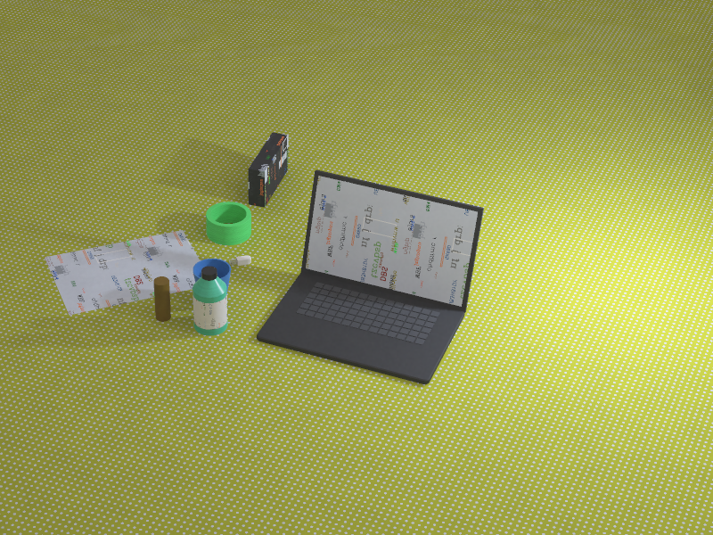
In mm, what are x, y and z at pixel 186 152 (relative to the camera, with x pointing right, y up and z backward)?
(-390, 265, -3531)

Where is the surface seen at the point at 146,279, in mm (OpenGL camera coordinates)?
(-426, -24, -3121)

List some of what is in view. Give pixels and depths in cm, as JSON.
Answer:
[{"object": "laptop", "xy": [379, 278], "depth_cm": 308.8}]

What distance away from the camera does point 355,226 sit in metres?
3.08

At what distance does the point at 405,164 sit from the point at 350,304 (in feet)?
1.87

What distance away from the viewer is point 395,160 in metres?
3.53

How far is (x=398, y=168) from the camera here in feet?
11.49

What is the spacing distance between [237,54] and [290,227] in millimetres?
801

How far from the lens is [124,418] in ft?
9.10

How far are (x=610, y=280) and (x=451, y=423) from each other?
0.58 m

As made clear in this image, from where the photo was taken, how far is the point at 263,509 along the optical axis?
259.6 cm

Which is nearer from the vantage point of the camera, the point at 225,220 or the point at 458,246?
the point at 458,246

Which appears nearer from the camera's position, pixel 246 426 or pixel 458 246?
pixel 246 426

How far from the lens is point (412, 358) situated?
2.92 metres

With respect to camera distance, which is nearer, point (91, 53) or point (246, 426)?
point (246, 426)

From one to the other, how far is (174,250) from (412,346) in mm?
582

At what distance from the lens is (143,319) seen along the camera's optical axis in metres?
3.01

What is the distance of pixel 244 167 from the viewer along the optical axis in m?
3.48
